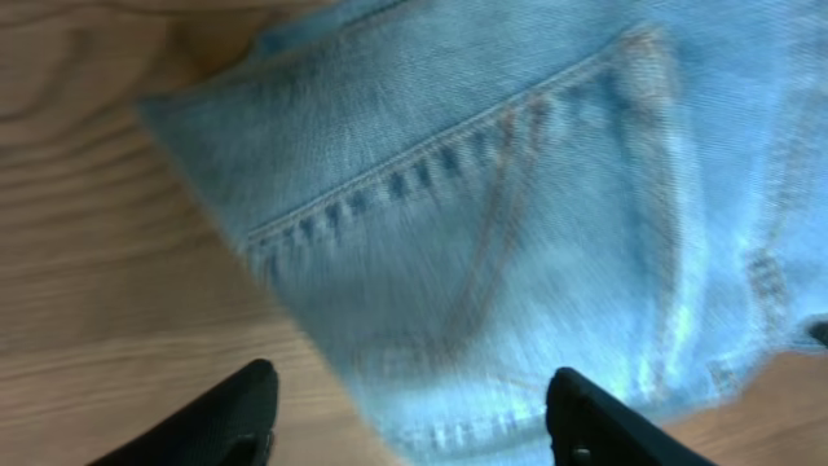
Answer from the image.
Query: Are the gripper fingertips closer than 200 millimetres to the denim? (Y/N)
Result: Y
